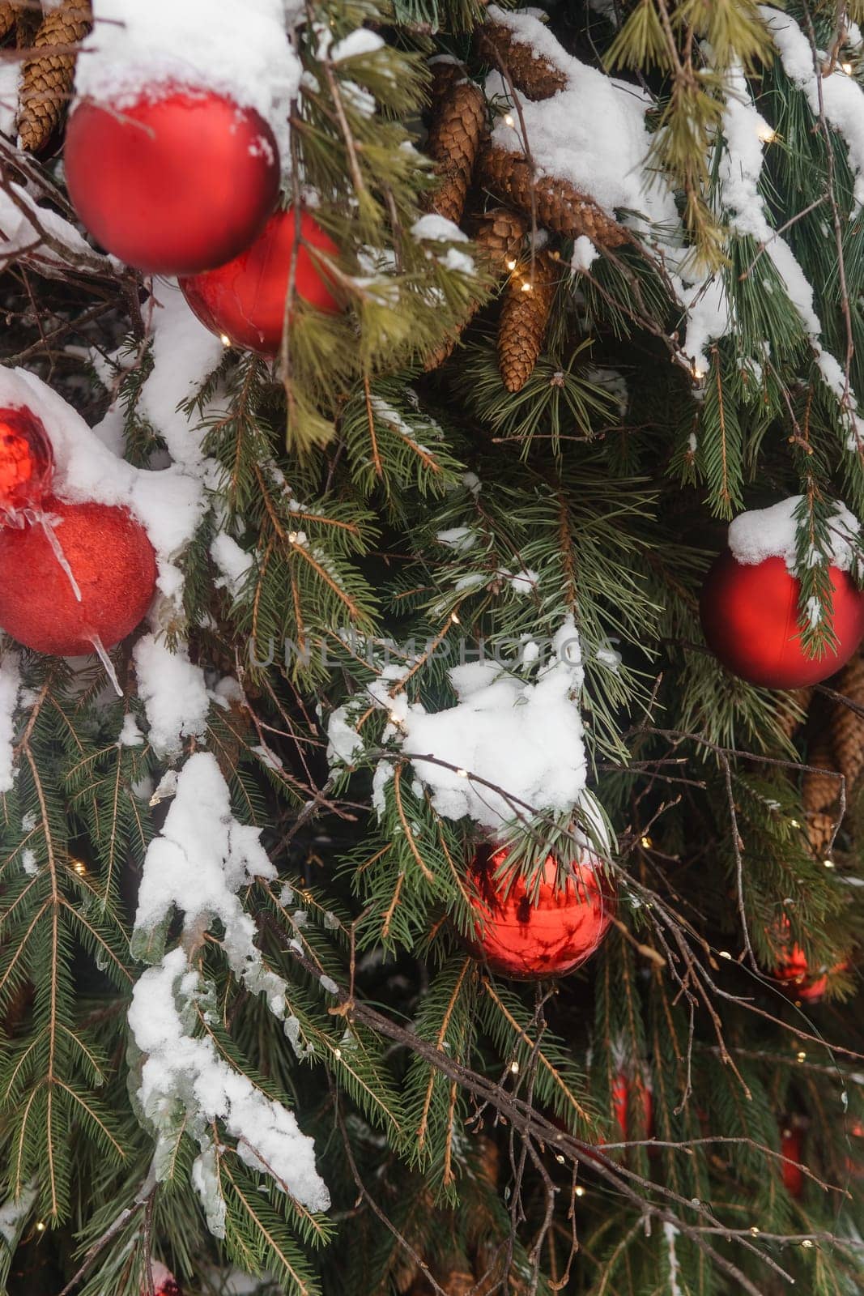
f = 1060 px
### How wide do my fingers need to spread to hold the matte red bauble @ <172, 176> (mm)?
About 87 mm.

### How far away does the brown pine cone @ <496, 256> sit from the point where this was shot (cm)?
Around 56.4 cm.

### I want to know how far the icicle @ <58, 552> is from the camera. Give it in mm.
The depth is 564 mm.

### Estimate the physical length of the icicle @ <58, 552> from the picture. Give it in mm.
103 mm, roughly.

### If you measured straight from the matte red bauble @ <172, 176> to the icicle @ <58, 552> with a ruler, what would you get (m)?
Roughly 0.213 m.

